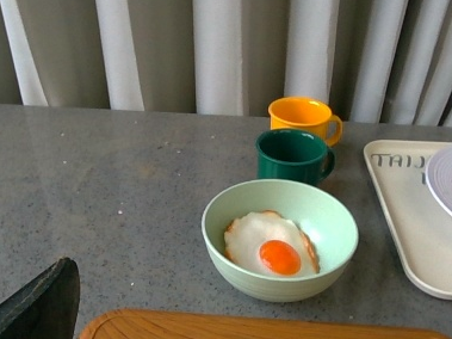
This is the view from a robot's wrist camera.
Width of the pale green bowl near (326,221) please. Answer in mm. 124
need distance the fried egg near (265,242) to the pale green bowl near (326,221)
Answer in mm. 61
